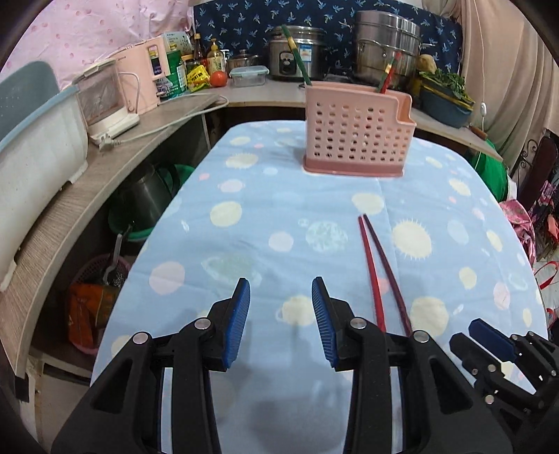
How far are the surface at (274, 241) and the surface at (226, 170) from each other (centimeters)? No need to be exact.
18 cm.

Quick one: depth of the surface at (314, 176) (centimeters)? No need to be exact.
34 cm.

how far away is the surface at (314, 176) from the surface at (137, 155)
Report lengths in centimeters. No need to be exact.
31 cm.

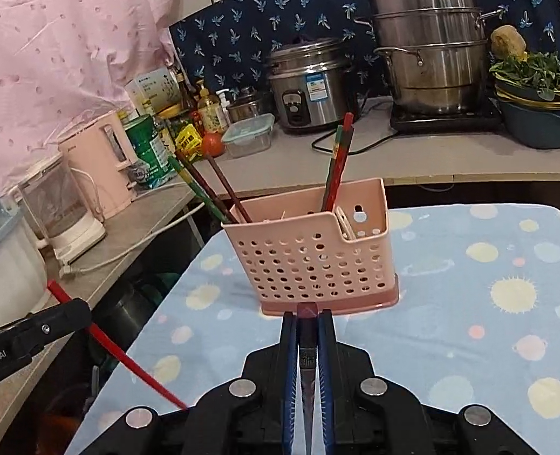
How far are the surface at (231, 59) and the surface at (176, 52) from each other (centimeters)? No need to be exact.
26 cm.

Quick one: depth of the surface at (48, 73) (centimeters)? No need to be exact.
71 cm.

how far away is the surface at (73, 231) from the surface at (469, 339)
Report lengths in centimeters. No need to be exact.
78 cm.

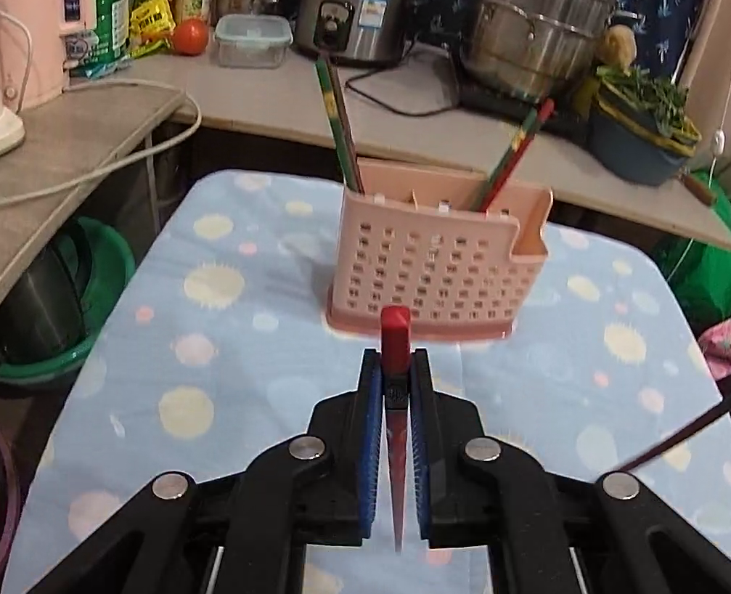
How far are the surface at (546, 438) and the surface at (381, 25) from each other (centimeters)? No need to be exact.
77 cm.

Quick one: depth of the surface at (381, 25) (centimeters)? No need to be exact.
75 cm.

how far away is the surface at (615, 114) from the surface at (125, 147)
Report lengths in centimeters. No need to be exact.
78 cm.

